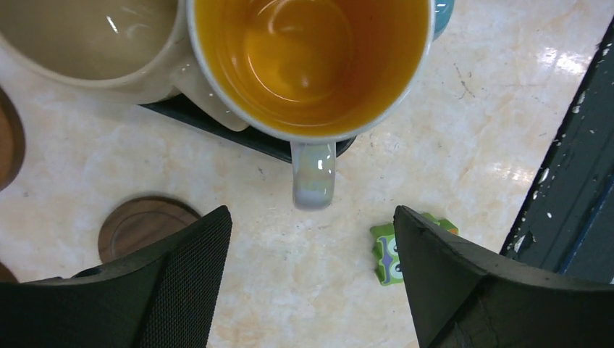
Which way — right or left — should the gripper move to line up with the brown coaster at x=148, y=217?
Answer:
left
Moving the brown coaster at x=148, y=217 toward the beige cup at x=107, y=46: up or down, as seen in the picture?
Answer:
up
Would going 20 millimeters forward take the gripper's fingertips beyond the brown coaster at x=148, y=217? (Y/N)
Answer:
N
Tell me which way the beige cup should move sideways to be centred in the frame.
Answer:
right
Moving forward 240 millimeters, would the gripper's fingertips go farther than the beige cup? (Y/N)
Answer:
Y
